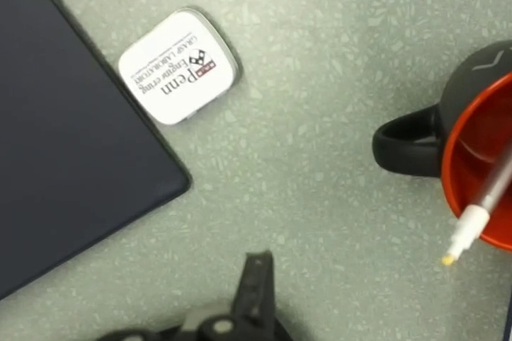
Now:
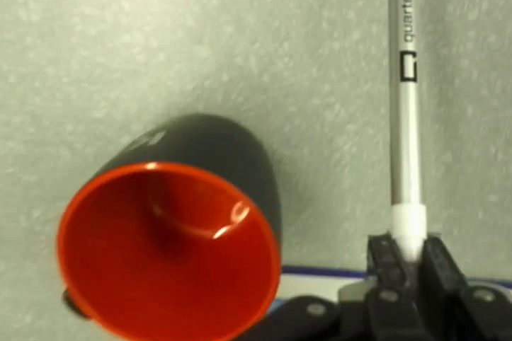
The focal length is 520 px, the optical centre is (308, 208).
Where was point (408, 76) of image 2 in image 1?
out of view
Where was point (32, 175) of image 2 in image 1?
[303, 91]
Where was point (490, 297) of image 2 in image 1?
on the gripper
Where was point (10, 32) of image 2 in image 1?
out of view
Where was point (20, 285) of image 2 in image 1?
[277, 205]
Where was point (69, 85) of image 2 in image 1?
out of view
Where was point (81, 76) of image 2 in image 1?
out of view
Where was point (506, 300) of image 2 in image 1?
on the gripper
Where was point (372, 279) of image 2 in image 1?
on the gripper
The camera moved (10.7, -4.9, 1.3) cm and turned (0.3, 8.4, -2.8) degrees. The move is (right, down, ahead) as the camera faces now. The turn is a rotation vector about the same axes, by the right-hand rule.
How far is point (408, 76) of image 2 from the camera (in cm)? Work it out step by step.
Match in image 1: out of view, so can't triangulate
Depth ~ 17.0 cm
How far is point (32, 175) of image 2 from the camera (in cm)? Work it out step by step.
Match in image 1: (303, 91)
Lens distortion: small
Without the rotation = (303, 91) rotated by (-0.3, -8.4, 2.8) degrees = (232, 91)
Parallax in x = 232 - 32 = 200 px
Pixels from centre = 232 - 308 = -76 px
Depth = (focal length * move right - pixels from centre * move ahead) / parallax = (520 * 10.7 - (-76) * 1.3) / 200 = (5564 - (-98.8)) / 200 = 5662.8 / 200 = 28.3 cm
